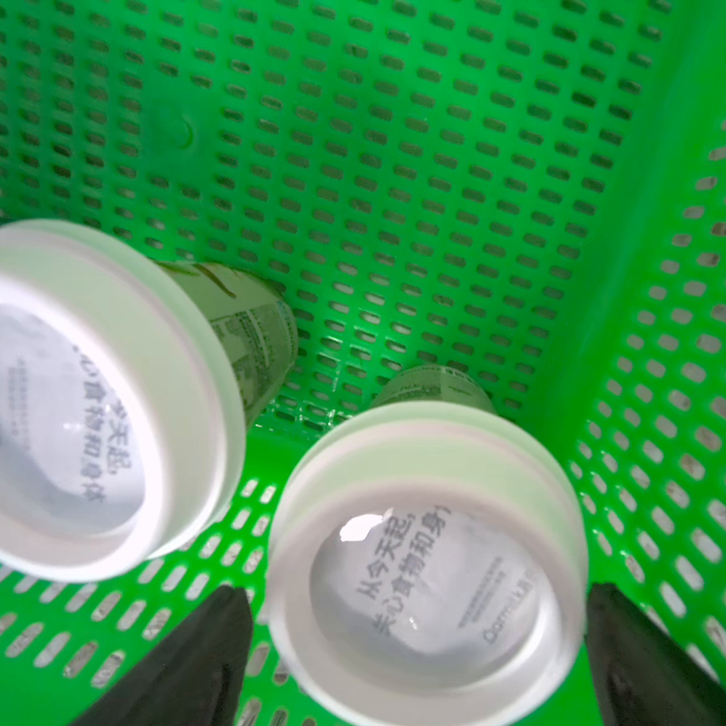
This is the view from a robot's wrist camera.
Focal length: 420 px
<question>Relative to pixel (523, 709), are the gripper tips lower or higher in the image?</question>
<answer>higher</answer>
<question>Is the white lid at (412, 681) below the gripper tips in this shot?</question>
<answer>yes</answer>
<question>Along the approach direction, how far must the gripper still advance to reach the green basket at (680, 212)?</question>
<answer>62 mm</answer>
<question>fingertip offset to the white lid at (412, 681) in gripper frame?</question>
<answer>2 mm to the left; 14 mm down; 8 mm back</answer>
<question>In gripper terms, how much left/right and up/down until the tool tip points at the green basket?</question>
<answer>73 mm to the right; 72 mm up</answer>
